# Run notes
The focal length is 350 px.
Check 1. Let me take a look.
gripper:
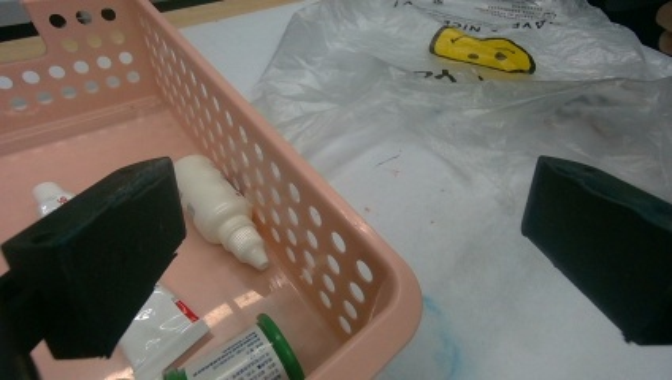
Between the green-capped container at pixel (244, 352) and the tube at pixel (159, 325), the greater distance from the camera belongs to the tube.
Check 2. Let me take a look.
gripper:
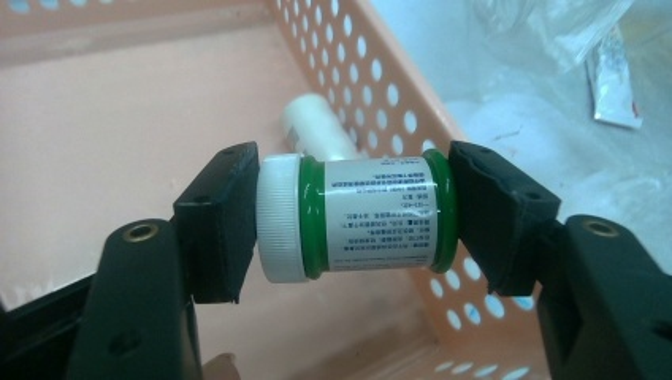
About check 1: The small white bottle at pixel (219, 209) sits 18.3 cm from the camera.
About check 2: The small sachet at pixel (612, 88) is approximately 3.0 cm in width.
